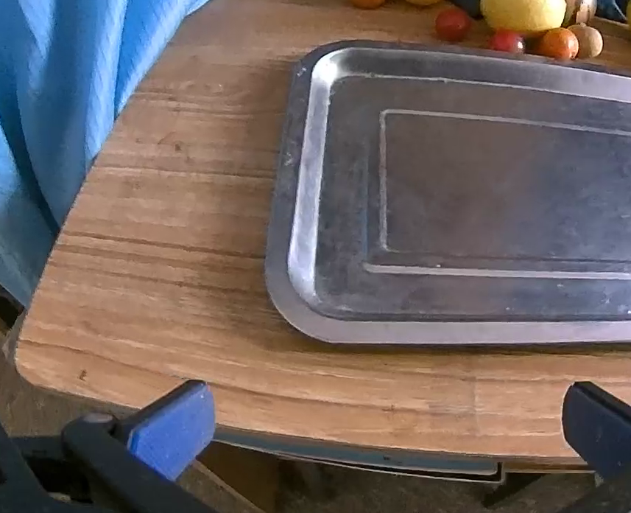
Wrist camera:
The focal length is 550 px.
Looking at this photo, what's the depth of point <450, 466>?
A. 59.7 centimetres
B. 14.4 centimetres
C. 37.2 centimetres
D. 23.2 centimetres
D
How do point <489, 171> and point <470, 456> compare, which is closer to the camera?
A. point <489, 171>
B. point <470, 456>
B
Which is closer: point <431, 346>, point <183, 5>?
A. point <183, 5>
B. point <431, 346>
B
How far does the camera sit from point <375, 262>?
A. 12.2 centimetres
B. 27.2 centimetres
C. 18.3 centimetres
B
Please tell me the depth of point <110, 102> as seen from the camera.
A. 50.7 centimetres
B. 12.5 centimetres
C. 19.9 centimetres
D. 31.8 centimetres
D
